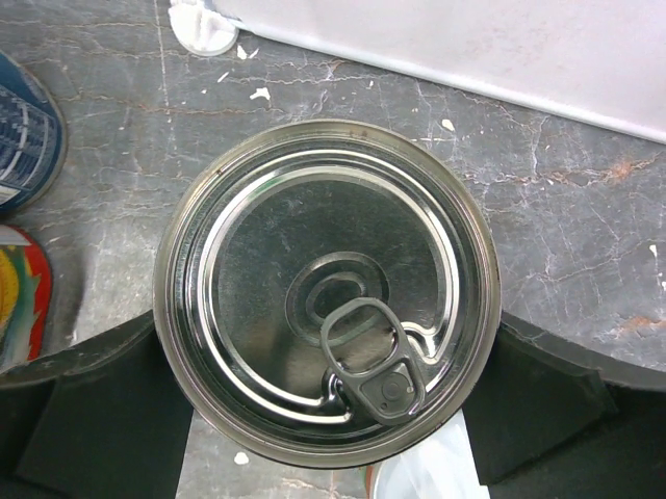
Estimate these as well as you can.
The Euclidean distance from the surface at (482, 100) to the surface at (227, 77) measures 152 mm.
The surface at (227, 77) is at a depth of 225 mm.
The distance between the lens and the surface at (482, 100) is 248 mm.
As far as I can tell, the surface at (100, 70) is 215 mm from the camera.
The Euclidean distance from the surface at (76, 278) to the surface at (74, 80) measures 105 mm.
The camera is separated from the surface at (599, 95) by 220 mm.
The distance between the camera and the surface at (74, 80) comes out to 213 mm.
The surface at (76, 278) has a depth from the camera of 212 mm.
